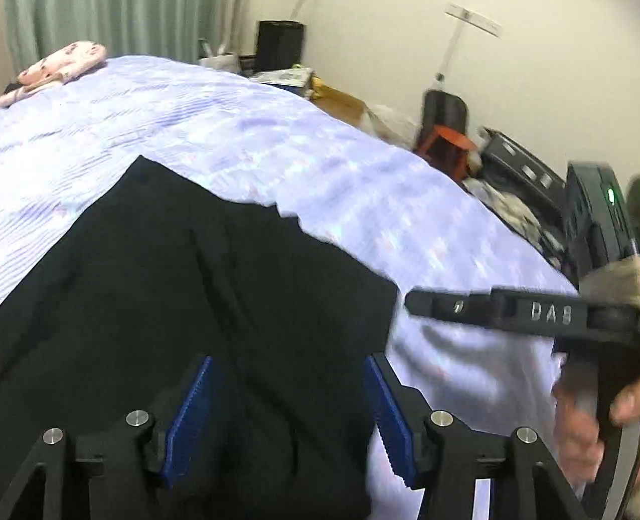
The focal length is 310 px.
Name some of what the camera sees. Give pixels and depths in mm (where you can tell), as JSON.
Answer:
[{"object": "lavender bedspread", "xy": [41, 200], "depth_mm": 222}, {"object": "pink patterned cloth", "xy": [57, 65]}, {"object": "black pants", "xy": [152, 320], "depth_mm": 176}]

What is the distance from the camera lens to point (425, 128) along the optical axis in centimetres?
153.5

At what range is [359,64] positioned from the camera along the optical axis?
1749 mm

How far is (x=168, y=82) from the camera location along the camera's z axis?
0.516m

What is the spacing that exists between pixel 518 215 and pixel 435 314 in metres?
1.226

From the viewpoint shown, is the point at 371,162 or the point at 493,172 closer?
the point at 371,162

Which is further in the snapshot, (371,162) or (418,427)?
(371,162)

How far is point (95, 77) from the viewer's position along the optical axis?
0.541 metres

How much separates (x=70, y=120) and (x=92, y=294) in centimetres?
42.2

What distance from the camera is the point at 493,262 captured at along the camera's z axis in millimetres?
339

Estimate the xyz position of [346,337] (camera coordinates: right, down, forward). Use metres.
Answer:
(0.018, 0.050, 0.195)

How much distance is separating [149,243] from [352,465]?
21.4cm

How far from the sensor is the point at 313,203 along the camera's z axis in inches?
12.42

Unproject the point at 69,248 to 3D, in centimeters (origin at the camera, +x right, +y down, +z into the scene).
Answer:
(-20.6, -1.4, 19.4)

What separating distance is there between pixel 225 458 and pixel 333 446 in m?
0.062

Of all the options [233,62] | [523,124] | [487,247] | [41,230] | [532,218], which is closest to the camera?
[41,230]

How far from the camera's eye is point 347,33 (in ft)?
5.390

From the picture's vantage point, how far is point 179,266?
8.21 inches
